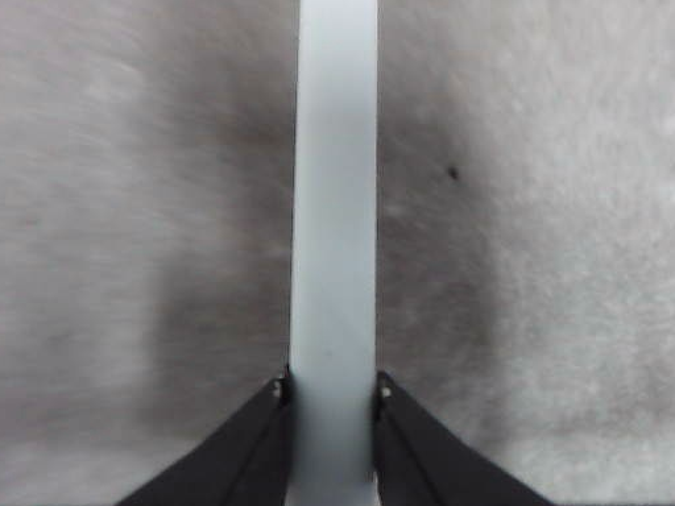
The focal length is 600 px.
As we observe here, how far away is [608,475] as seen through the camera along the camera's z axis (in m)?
0.16

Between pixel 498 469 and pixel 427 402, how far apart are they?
69 mm

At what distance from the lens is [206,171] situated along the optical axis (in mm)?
170

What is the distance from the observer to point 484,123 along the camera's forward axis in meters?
0.18

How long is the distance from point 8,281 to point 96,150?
0.140 ft

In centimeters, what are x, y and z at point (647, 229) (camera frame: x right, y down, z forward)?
(9.0, -0.7, 17.5)

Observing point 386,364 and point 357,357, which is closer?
point 357,357

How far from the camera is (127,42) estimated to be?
17.9 centimetres

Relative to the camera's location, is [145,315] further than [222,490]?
Yes

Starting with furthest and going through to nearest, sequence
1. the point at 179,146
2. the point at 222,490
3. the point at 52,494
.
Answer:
the point at 179,146 > the point at 52,494 > the point at 222,490

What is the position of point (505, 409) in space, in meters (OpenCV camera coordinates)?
(0.045, 0.042, 0.159)

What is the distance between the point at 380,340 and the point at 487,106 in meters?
0.08

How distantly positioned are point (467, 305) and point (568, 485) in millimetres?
53

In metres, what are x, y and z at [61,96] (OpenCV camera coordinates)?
(-0.079, -0.045, 0.173)

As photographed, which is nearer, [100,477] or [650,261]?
[100,477]

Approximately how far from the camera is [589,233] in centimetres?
17.3

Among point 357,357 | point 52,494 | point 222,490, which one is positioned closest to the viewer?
point 222,490

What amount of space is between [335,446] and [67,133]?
118 millimetres

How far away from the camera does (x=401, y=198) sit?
0.17 meters

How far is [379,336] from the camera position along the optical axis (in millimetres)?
161

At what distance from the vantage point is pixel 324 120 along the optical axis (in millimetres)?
122

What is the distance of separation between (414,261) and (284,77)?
0.07 meters

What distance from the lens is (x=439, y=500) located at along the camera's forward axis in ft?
0.26
